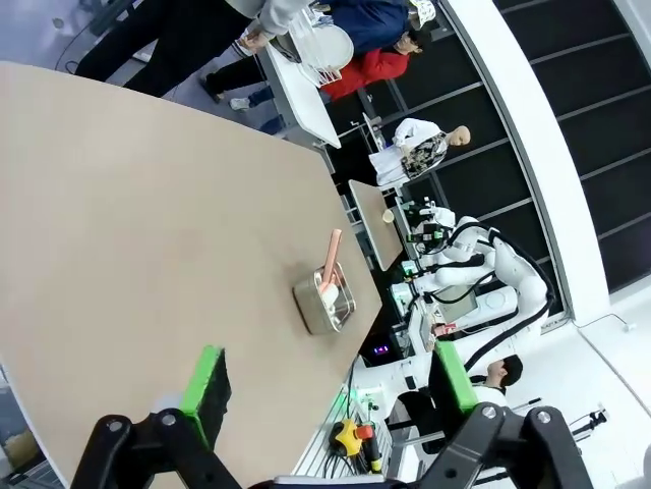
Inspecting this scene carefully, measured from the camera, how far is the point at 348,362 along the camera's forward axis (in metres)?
0.82

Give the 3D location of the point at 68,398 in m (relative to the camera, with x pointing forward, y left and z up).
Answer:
(0.236, 0.211, -0.123)

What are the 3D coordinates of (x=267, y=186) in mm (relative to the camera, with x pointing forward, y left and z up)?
(761, 121, 132)

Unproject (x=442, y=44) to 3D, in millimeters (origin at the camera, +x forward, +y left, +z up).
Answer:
(4156, -1546, 2686)

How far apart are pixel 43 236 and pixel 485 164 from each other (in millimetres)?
4721

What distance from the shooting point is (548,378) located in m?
3.20

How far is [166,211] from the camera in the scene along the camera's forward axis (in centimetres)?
44.6

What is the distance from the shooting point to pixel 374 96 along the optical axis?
4.56 meters

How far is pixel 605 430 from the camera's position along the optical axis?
2.16 metres

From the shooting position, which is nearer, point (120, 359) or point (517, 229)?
point (120, 359)

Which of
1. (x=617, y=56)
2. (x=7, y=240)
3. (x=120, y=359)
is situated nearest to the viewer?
(x=7, y=240)

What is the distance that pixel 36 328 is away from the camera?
0.23 meters

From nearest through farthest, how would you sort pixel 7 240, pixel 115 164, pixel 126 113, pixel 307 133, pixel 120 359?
pixel 7 240
pixel 120 359
pixel 115 164
pixel 126 113
pixel 307 133

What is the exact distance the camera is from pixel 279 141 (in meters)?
0.94

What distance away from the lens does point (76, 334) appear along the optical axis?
0.27 m

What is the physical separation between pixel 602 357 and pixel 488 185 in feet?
8.13

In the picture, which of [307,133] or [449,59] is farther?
[449,59]

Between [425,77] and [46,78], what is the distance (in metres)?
4.79

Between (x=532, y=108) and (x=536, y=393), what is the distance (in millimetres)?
3211

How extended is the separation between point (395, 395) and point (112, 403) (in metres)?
1.01

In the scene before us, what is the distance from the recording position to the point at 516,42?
3.63 meters

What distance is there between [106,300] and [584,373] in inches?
159.43
